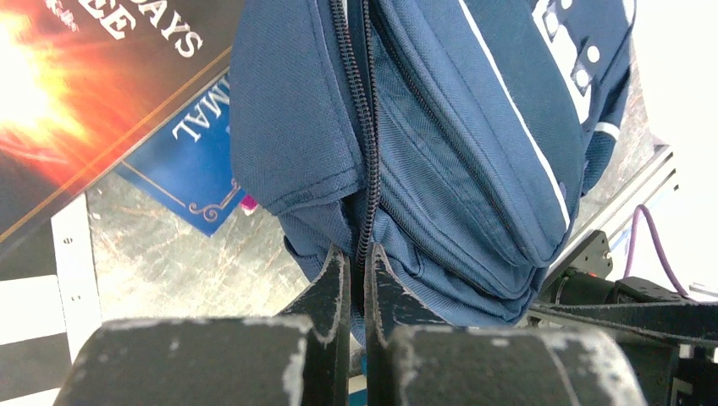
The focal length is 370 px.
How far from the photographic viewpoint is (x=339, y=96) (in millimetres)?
118

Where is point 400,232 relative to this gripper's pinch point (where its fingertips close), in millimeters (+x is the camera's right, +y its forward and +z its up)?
(19, 24, 5)

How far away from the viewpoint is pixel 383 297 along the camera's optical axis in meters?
0.088

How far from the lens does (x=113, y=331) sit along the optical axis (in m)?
0.034

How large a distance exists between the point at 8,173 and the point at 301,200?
15.5 centimetres

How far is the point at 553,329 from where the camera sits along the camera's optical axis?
1.33 inches

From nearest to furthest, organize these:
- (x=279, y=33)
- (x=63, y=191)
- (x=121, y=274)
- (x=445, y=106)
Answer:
(x=279, y=33)
(x=445, y=106)
(x=63, y=191)
(x=121, y=274)

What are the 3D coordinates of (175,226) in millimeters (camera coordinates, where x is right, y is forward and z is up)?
(-130, 250, -15)

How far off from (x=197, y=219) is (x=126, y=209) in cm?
4.3

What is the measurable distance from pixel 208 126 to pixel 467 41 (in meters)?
0.168

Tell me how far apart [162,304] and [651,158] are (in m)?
0.656

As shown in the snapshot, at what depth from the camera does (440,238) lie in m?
0.179

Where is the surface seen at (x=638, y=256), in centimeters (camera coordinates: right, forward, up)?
(42.1, 55.6, -8.1)

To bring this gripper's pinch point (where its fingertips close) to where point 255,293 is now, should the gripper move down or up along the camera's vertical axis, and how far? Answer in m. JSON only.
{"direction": "down", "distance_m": 0.050}

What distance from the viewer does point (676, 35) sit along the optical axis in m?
0.480

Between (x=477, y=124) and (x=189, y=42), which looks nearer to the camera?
(x=477, y=124)

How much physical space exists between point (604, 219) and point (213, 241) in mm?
497

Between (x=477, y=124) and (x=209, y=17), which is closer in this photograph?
(x=477, y=124)

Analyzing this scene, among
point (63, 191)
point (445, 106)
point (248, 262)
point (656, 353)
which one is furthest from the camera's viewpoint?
point (248, 262)

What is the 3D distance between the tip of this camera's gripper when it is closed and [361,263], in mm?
35

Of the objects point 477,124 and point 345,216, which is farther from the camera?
point 477,124

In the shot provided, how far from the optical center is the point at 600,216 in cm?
49.5

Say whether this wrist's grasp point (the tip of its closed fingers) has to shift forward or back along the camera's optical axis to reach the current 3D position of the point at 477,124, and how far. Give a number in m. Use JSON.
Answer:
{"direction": "forward", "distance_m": 0.022}

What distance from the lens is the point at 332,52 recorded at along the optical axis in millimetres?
119

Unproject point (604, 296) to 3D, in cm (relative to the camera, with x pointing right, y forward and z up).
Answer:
(26.3, 39.9, -10.2)

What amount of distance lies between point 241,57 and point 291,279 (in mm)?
201

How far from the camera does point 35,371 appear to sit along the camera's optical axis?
223 millimetres
